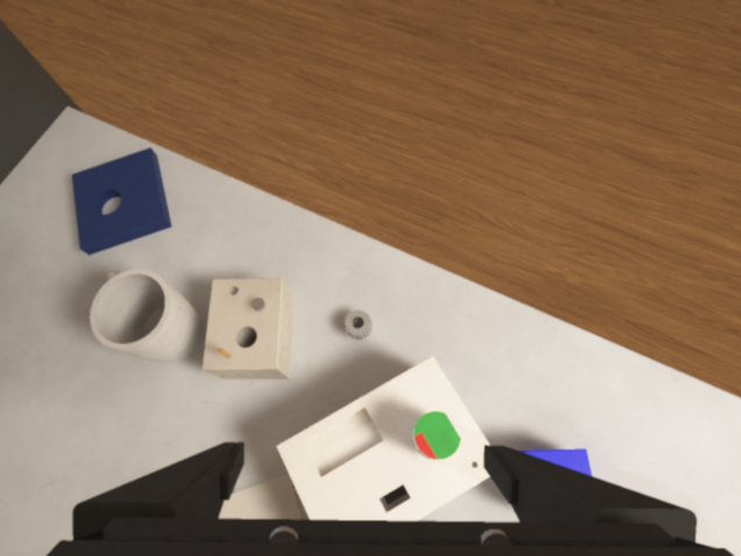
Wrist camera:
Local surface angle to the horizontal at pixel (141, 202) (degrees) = 0
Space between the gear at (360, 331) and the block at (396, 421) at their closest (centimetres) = 5.7
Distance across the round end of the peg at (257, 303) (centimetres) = 1.3
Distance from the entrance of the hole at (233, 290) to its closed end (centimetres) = 0.7
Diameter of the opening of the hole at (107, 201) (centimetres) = 3.4
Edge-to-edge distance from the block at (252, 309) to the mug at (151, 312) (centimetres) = 2.4
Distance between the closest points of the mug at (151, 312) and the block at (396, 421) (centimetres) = 14.1
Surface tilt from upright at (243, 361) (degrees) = 90
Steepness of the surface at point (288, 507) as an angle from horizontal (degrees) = 0
